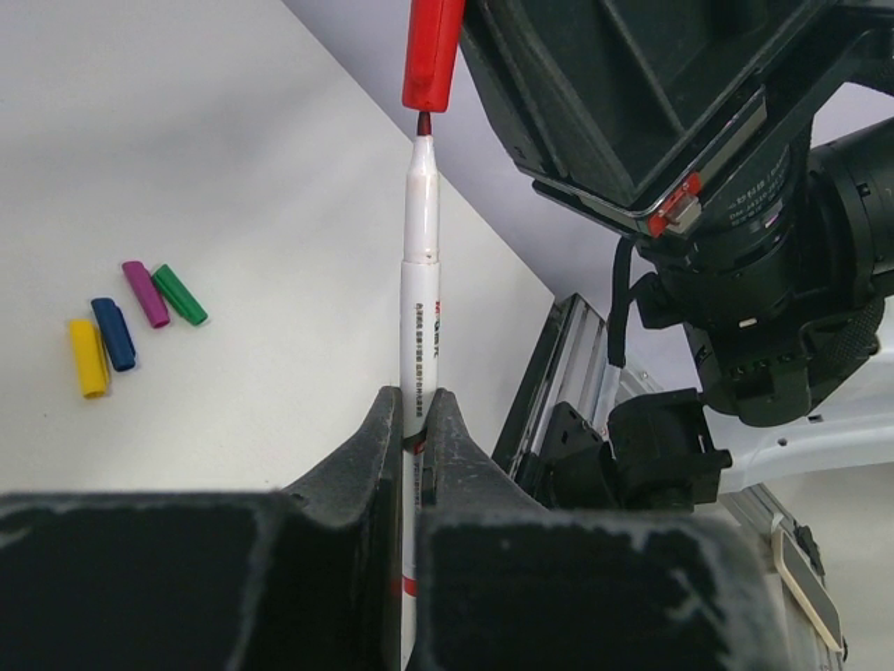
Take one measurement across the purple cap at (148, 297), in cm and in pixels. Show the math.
Real size ≈ 4.4 cm
Edges: (130, 261), (164, 326)
Size in pixels = √((164 - 130)² + (326 - 261)²) = 73 px
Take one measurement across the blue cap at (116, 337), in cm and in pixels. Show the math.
Real size ≈ 4.3 cm
Edges: (103, 298), (128, 371)
Size in pixels = √((128 - 103)² + (371 - 298)²) = 77 px
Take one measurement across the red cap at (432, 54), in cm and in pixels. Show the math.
Real size ≈ 1.0 cm
Edges: (407, 52), (454, 57)
Size in pixels = √((454 - 407)² + (57 - 52)²) = 47 px
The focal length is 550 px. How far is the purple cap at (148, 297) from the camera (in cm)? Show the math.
Distance = focal length × real size / size in pixels = 550 × 4.4 / 73 = 33.2 cm
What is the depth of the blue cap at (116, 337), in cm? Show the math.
Distance = focal length × real size / size in pixels = 550 × 4.3 / 77 = 30.7 cm
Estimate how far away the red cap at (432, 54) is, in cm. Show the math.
Distance = focal length × real size / size in pixels = 550 × 1.0 / 47 = 11.7 cm
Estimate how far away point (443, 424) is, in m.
0.115
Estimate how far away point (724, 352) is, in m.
0.255
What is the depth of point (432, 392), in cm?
13.8
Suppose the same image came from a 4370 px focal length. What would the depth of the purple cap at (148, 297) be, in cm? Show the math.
Distance = focal length × real size / size in pixels = 4370 × 4.4 / 73 = 263.4 cm
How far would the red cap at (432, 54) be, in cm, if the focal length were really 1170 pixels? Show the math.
Distance = focal length × real size / size in pixels = 1170 × 1.0 / 47 = 24.9 cm
